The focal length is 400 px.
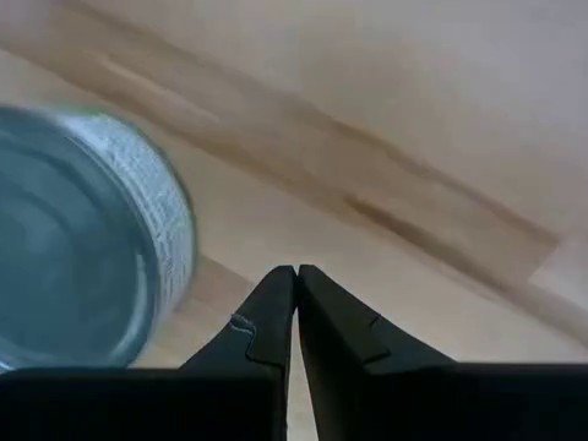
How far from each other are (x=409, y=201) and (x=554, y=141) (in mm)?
39

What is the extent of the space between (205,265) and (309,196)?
4.4 centimetres

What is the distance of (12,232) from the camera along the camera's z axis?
0.347ft

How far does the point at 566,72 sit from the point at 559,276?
0.06m

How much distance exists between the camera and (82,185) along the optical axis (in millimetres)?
101

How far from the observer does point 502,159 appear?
0.11 m

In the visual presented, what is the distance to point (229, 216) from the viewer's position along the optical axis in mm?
128

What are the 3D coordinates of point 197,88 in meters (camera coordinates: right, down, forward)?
(-0.029, -0.039, 0.116)

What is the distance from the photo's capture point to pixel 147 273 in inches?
4.30

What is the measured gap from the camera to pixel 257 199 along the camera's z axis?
4.92 inches

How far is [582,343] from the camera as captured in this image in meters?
0.13

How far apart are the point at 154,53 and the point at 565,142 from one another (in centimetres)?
11.6

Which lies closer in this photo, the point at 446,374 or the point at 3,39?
the point at 446,374

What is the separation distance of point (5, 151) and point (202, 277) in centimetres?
7.0

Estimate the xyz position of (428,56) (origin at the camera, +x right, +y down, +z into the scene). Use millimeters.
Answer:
(35, -43, 106)

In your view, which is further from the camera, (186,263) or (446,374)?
(186,263)

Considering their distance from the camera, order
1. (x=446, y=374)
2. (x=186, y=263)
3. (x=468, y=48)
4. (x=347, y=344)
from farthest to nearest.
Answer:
(x=186, y=263)
(x=468, y=48)
(x=347, y=344)
(x=446, y=374)

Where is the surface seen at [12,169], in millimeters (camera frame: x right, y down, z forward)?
(-75, -14, 100)

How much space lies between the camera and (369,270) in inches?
5.03

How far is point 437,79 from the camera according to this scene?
0.11 meters

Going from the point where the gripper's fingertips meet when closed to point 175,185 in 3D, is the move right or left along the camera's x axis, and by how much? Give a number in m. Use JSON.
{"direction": "left", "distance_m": 0.039}

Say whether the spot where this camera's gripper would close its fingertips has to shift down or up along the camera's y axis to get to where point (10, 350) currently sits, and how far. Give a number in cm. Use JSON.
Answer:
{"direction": "down", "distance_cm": 2.3}

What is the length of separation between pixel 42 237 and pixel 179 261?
0.04m

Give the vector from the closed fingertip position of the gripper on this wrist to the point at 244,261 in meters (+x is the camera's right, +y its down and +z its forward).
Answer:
(-0.018, -0.004, 0.023)

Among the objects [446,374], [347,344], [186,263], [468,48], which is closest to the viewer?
[446,374]

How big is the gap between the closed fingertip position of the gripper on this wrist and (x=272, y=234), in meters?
0.02

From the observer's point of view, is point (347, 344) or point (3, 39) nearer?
point (347, 344)
